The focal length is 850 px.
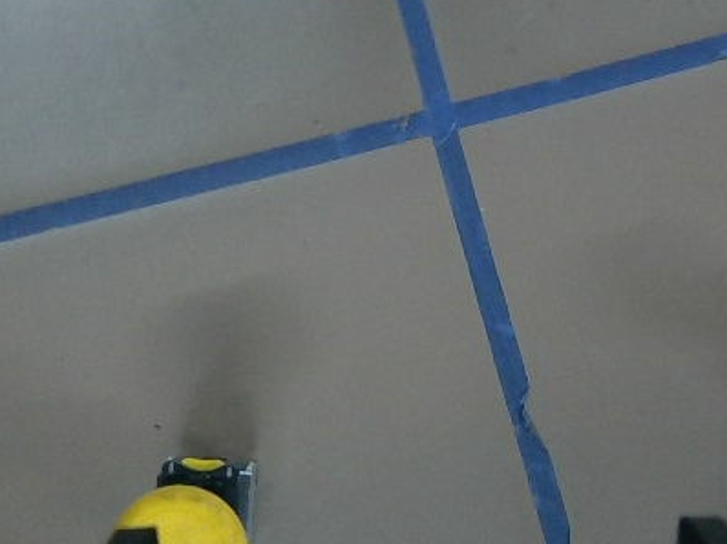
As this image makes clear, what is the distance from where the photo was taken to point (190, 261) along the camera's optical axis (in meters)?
0.31

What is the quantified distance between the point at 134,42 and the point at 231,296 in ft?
0.34

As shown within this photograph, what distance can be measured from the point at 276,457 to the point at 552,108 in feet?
0.54

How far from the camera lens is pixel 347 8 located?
1.049 feet

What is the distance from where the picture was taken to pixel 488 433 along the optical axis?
0.31 m

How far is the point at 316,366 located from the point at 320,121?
91 mm

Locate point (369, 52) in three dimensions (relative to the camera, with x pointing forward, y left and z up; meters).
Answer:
(0.319, -0.002, 0.083)

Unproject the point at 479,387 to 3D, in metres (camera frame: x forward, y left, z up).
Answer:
(0.310, -0.042, -0.042)

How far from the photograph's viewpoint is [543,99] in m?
0.32

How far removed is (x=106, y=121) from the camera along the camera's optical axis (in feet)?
1.03

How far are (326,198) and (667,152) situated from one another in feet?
0.42

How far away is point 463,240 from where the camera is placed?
31.4 cm

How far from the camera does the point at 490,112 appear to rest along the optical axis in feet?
1.04

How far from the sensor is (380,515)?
30.6 cm

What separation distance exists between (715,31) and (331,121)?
151mm

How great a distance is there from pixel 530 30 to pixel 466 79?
0.03m

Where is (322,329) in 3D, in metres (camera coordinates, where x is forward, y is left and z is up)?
(0.310, 0.015, -0.021)

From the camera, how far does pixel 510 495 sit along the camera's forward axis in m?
0.31
